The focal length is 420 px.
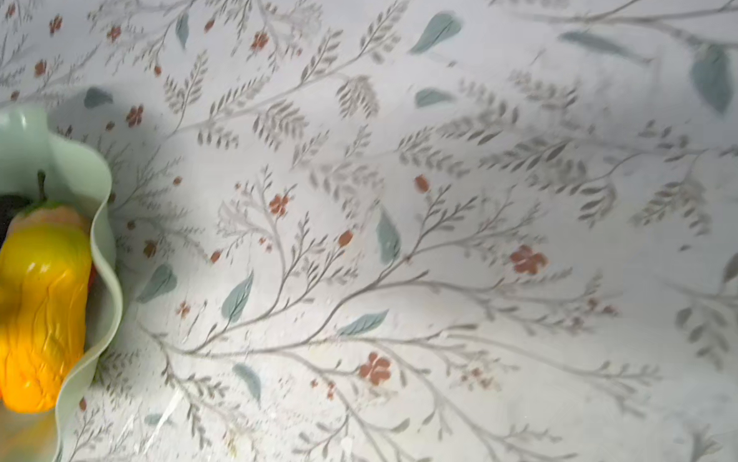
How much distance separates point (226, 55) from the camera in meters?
0.289

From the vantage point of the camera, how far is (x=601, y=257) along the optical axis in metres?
0.214

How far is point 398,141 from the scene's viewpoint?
0.248m

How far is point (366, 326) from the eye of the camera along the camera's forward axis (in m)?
0.226

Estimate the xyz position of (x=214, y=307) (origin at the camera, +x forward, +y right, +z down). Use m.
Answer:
(0.245, -0.096, 0.044)

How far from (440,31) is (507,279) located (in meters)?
0.140

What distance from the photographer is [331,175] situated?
251 mm

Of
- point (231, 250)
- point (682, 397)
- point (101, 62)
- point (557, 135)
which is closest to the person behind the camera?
point (682, 397)

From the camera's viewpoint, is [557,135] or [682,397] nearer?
[682,397]

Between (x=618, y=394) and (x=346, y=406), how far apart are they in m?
0.122

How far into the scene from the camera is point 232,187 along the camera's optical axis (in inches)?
10.35

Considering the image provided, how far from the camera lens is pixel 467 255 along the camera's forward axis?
0.225 metres

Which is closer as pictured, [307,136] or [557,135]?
[557,135]

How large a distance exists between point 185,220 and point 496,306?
7.62 inches

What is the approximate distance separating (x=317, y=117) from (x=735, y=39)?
0.203m

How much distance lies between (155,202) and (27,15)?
0.820 ft

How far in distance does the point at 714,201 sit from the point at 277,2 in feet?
0.870

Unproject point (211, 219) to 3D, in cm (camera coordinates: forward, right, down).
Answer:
(26.1, -10.4, -0.7)

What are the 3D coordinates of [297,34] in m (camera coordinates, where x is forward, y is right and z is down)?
(0.281, -0.050, -0.122)

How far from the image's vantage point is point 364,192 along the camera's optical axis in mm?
245

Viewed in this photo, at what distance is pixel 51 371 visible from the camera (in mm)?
212

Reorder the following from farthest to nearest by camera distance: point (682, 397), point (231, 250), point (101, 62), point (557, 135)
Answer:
point (101, 62) → point (231, 250) → point (557, 135) → point (682, 397)

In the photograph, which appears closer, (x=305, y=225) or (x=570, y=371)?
(x=570, y=371)
